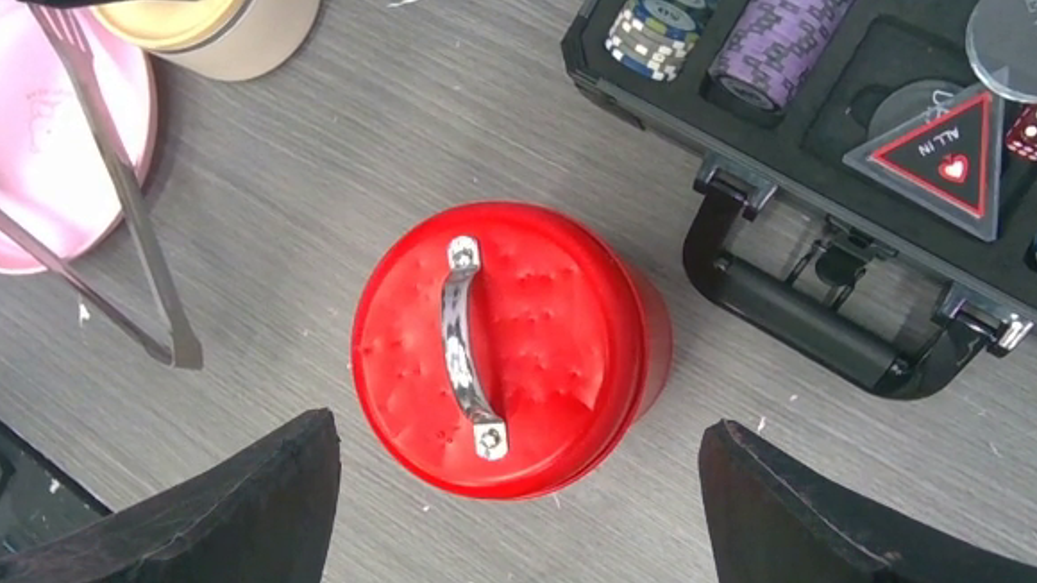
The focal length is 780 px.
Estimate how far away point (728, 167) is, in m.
0.351
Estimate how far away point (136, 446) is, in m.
0.498
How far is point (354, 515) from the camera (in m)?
0.458
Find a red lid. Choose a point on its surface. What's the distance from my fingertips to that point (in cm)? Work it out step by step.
Where the fingertips would meet: at (516, 436), depth ≈ 14.9 cm
Red lid: at (555, 313), depth ≈ 26.1 cm
Forward = object depth − fingertip depth = 26.1 − 14.9 = 11.2 cm
Right of the fingertips ≈ 1.1 cm
Down from the fingertips ≈ -2.8 cm
Straight-line distance = √(forward² + right² + down²) = √(11.2² + 1.1² + (-2.8)²) = 11.6 cm
